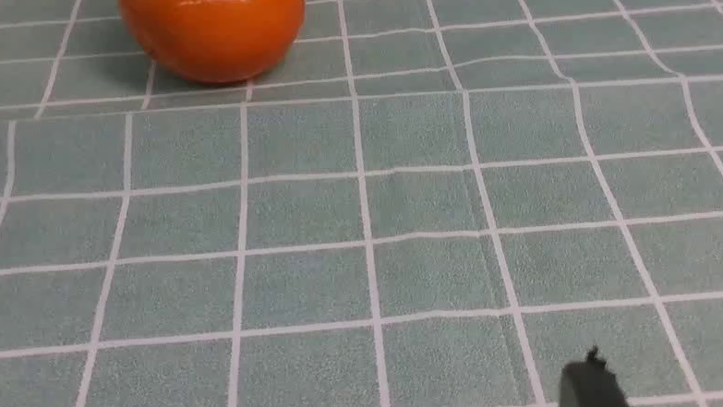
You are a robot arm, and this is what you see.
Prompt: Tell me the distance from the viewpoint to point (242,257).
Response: Around 318 millimeters.

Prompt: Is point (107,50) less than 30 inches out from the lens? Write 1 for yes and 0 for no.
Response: 1

